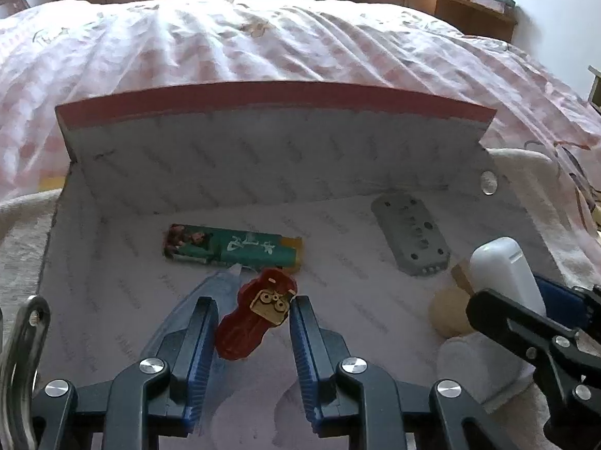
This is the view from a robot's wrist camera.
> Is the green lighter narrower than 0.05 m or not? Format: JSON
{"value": true}
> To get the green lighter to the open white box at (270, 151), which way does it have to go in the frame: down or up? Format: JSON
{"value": "up"}
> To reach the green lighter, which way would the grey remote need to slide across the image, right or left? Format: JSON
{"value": "left"}
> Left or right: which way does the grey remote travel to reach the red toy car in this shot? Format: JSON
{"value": "left"}
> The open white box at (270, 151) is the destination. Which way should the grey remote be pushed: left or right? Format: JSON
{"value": "left"}
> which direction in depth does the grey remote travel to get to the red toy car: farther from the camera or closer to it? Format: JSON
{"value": "closer"}
